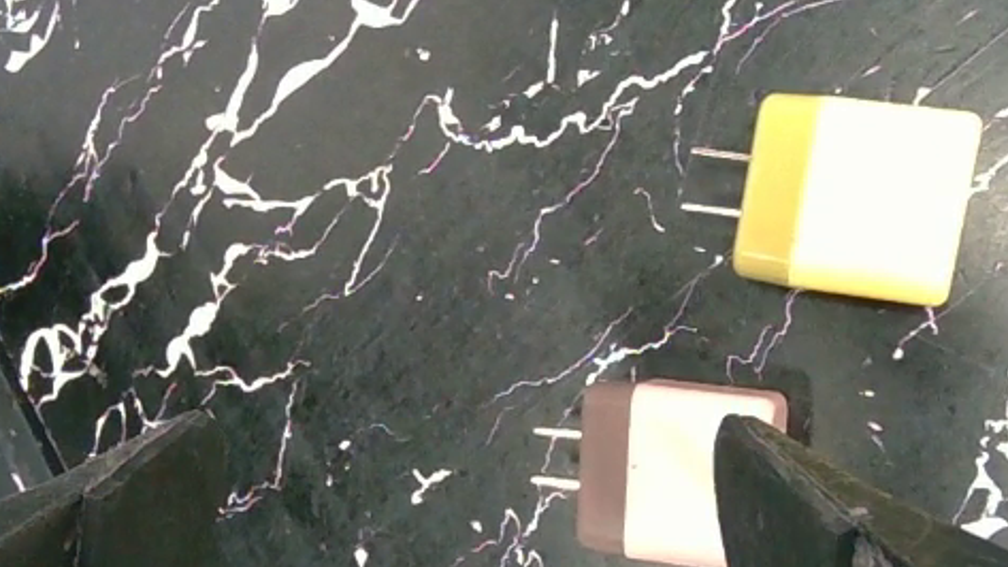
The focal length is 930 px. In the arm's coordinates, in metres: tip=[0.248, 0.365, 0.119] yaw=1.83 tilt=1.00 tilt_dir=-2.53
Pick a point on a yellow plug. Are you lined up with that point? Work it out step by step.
Yellow plug: at (857, 188)
Going straight down, the gripper lands at: (625, 409)
Gap right in the image ≈ 0.053 m
Gap up in the image ≈ 0.046 m
Image right, in the arm's axes = (cos(yaw), sin(yaw)) = (cos(1.83), sin(1.83)) = (-0.256, 0.967)
Image up, in the arm's axes = (-sin(yaw), cos(yaw)) = (-0.967, -0.256)
Move = gap right × image right + gap up × image up = 0.053 × (-0.256, 0.967) + 0.046 × (-0.967, -0.256) = (-0.058, 0.039) m
Goal = tip + move = (0.248, 0.365) + (-0.058, 0.039) = (0.190, 0.404) m
Length of the move = √((-0.058)² + 0.039²) = 0.070 m
Lined up (within 0.02 m)? 0.070 ≥ 0.02, so no
